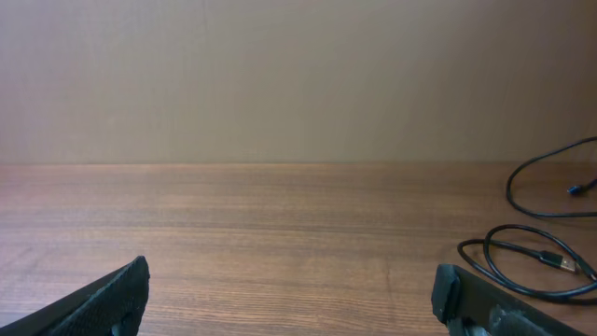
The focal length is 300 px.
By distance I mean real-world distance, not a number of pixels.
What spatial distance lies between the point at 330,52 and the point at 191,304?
1.490 ft

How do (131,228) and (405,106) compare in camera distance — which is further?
(405,106)

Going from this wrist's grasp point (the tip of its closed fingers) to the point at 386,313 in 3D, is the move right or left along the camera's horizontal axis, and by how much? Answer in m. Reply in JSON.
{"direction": "right", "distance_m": 0.091}

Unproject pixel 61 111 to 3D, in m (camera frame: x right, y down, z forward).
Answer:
(-0.501, -0.119, 0.640)

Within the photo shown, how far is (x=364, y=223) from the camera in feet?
1.423

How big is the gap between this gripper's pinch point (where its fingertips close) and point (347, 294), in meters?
0.255

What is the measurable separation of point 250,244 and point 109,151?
46.4 centimetres

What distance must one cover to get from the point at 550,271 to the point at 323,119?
0.409 metres

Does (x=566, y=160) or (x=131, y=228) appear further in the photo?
(x=566, y=160)

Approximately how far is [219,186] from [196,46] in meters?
0.264

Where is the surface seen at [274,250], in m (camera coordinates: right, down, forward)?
(-0.027, 0.107, 0.389)

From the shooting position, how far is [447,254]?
0.370 metres

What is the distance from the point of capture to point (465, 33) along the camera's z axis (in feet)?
1.685

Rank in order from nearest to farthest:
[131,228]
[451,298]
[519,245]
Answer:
[451,298]
[519,245]
[131,228]

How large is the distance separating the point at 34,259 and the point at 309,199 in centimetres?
38.7

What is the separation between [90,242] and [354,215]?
14.97 inches

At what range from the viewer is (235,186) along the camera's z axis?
1.822 feet

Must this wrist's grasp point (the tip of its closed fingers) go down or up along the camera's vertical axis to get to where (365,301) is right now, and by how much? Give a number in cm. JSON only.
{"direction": "down", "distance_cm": 10.5}

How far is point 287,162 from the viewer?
2.090ft

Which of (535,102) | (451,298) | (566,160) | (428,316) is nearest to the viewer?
(451,298)

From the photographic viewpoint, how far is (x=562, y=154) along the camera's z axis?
1.918 ft

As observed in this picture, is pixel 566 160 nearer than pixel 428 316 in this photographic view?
No

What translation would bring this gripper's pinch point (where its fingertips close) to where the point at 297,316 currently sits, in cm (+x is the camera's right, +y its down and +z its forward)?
(0.2, 11.4, 20.5)

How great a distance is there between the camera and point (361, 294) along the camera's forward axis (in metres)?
0.321

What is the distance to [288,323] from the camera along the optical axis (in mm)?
293

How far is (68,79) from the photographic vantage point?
609 millimetres

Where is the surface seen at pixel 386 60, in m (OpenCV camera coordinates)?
(0.164, -0.192, 0.543)
